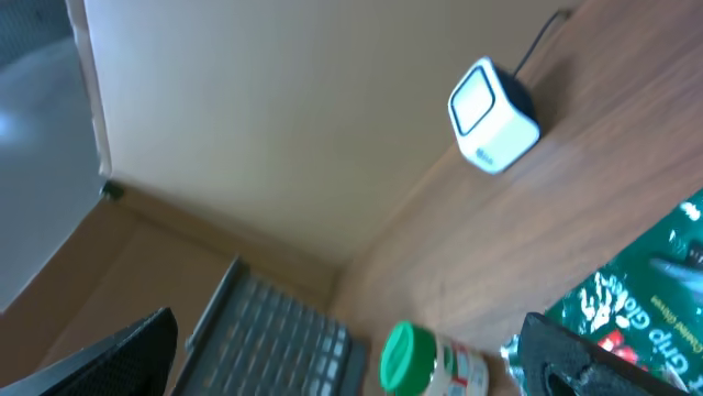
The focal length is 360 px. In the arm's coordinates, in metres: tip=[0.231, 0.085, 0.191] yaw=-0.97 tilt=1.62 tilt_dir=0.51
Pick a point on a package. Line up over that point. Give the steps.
Package: at (648, 297)
Going straight down, the gripper lands: below the image
Gap right in the image ≈ 0.028 m
Gap up in the image ≈ 0.102 m
Image right, in the arm's axes = (cos(yaw), sin(yaw)) = (cos(-0.97), sin(-0.97)) = (0.565, -0.825)
Image up, in the arm's axes = (-sin(yaw), cos(yaw)) = (0.825, 0.565)
Move = gap right × image right + gap up × image up = 0.028 × (0.565, -0.825) + 0.102 × (0.825, 0.565) = (0.100, 0.035) m
New position = tip + move = (0.231, 0.085) + (0.100, 0.035) = (0.331, 0.120) m
Distance to move = √(0.100² + 0.035²) = 0.106 m
Lined up already (within 0.02 m)? 0.106 ≥ 0.02, so no
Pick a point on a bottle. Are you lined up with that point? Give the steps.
Bottle: at (423, 361)
Going straight down, the gripper lands: below the image
Gap right in the image ≈ -0.119 m
Gap up in the image ≈ 0.165 m
Image right, in the arm's axes = (cos(yaw), sin(yaw)) = (cos(-0.97), sin(-0.97)) = (0.565, -0.825)
Image up, in the arm's axes = (-sin(yaw), cos(yaw)) = (0.825, 0.565)
Move = gap right × image right + gap up × image up = -0.119 × (0.565, -0.825) + 0.165 × (0.825, 0.565) = (0.069, 0.191) m
New position = tip + move = (0.231, 0.085) + (0.069, 0.191) = (0.300, 0.276) m
Distance to move = √(0.069² + 0.191²) = 0.203 m
Lined up (within 0.02 m)? 0.203 ≥ 0.02, so no
